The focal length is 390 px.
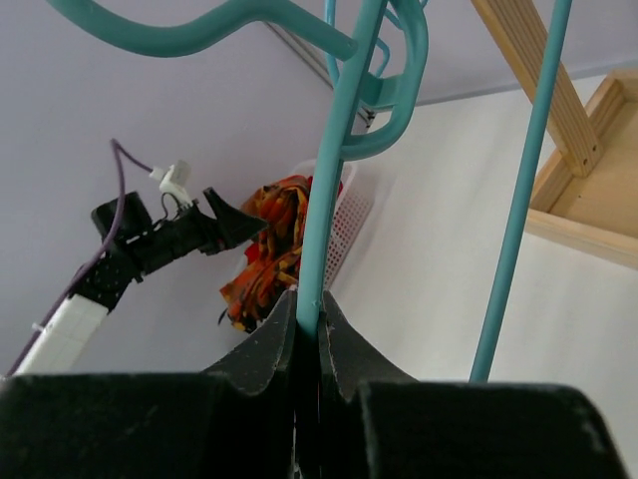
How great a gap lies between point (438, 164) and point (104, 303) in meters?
0.61

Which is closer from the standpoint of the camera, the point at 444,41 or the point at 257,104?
the point at 444,41

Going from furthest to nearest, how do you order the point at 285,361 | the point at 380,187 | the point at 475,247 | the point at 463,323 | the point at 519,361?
the point at 380,187 > the point at 475,247 > the point at 463,323 > the point at 519,361 > the point at 285,361

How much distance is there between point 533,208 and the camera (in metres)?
0.52

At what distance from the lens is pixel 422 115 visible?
2.832 feet

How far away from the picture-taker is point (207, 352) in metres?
0.96

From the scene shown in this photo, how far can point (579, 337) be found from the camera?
1.445ft

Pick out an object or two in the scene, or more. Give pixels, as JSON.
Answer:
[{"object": "mesh basket", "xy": [351, 219]}]

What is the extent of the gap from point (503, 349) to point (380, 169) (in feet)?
1.63

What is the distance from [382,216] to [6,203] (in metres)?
0.70

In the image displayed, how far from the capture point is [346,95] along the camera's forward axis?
11.2 centimetres

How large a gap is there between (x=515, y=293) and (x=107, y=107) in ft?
2.58

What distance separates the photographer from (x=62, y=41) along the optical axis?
2.280ft

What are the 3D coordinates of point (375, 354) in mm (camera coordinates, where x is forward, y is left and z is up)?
(87, -13, -25)

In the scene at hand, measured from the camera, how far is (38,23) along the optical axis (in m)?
0.67

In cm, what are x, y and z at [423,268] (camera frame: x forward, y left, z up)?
(65.3, -17.4, -4.4)

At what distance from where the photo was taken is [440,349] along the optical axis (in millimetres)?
559

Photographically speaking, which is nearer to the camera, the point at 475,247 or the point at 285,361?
the point at 285,361
